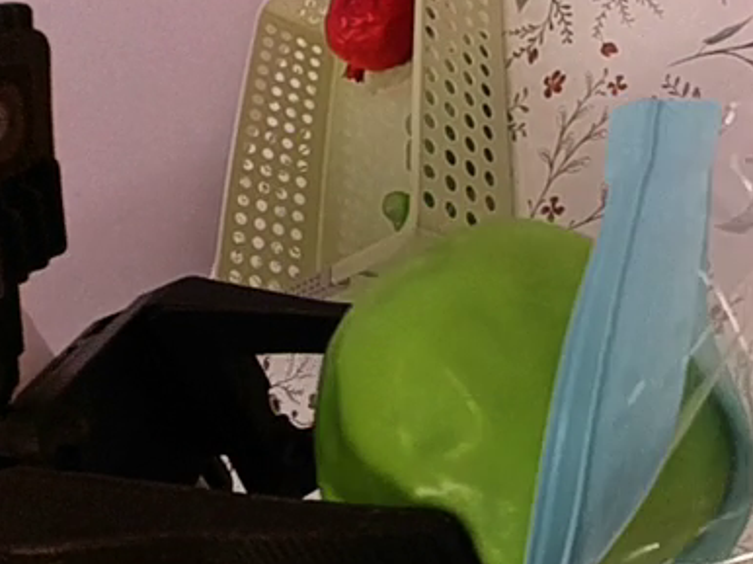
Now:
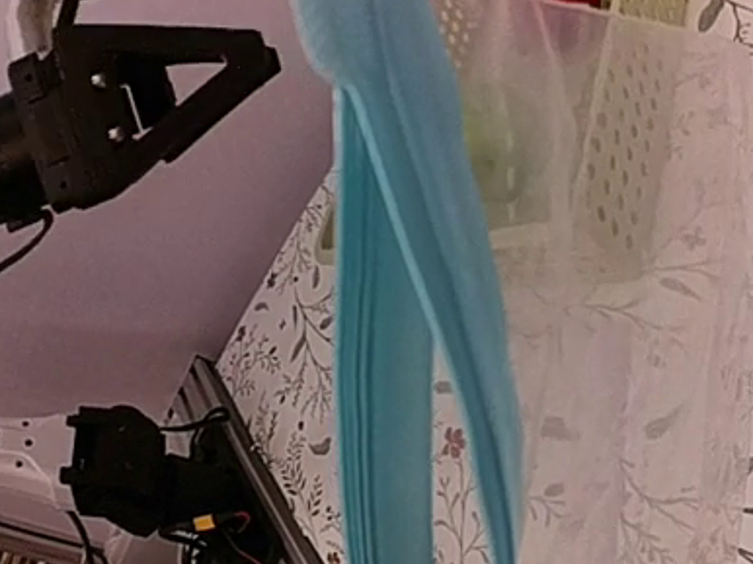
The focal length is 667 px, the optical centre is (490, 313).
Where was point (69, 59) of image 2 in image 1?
moved
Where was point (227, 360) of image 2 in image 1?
hidden
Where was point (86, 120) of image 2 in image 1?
moved
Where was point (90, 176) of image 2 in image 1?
moved
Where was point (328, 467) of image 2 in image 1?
hidden
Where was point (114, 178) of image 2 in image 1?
moved
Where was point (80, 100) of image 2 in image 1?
moved
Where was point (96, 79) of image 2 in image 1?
moved
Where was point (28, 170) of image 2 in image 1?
moved
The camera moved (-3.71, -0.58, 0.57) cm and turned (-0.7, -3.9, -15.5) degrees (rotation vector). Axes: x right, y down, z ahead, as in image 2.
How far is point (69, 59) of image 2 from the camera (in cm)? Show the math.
Same point in image 1: it moved, so can't triangulate
Depth ≈ 20.0 cm
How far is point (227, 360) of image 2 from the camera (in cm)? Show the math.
Same point in image 1: hidden, so can't triangulate
Depth ≈ 64.4 cm
